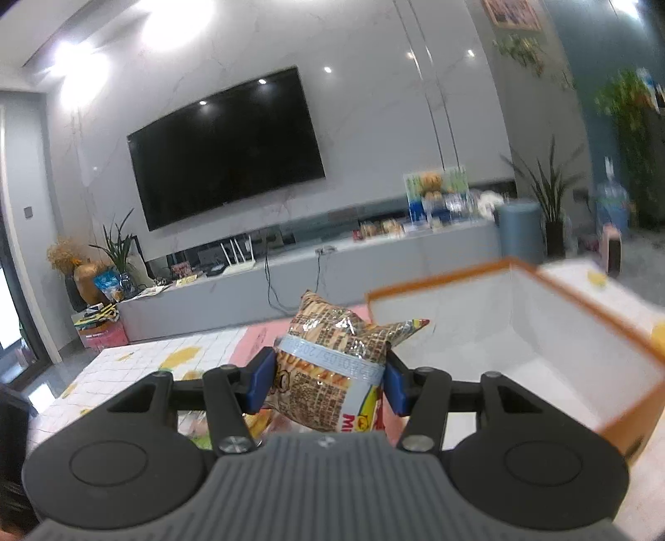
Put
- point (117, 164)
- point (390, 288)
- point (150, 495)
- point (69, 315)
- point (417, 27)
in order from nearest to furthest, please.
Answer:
1. point (150, 495)
2. point (390, 288)
3. point (417, 27)
4. point (117, 164)
5. point (69, 315)

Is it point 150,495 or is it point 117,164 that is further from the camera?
point 117,164

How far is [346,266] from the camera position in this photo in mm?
1603

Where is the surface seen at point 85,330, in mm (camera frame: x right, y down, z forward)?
(-1717, 358, 1691)

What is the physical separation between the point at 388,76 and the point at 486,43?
29.08 inches

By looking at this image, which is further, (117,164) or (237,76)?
(117,164)

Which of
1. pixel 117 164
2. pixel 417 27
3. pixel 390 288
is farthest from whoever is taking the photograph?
pixel 117 164

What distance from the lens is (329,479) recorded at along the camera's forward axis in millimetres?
49

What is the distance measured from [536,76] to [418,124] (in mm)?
971

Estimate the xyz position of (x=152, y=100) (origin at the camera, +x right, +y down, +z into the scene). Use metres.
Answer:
(-1.163, -1.190, 1.567)

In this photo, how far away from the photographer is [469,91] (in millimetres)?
1471

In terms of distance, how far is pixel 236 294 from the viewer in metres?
1.695

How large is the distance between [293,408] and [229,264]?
1821 mm

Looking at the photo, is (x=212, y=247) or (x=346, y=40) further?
(x=212, y=247)

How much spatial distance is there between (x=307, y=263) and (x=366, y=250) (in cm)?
31.0

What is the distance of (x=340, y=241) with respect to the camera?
177.2 cm

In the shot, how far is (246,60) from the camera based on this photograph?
148.3 cm

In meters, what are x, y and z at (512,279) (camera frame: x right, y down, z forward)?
(0.246, -0.001, 0.366)

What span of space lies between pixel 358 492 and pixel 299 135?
67.71 inches

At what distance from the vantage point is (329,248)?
168.2 centimetres

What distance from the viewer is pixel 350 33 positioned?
1405 millimetres

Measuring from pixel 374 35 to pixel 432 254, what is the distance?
1339 millimetres

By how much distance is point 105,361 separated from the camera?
0.644m
